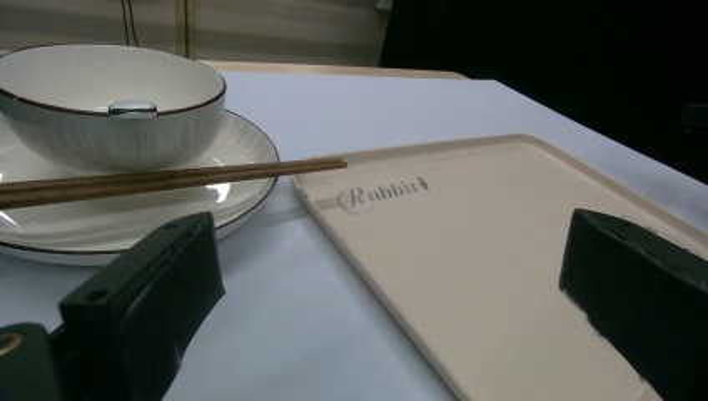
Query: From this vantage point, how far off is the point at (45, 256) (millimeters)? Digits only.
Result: 158
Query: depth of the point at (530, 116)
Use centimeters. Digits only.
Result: 60.3
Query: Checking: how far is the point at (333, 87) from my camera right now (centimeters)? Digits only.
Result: 48.8
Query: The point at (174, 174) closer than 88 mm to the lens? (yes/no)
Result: No
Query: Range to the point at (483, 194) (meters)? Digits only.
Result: 0.347
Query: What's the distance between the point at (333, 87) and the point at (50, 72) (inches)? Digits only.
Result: 12.5
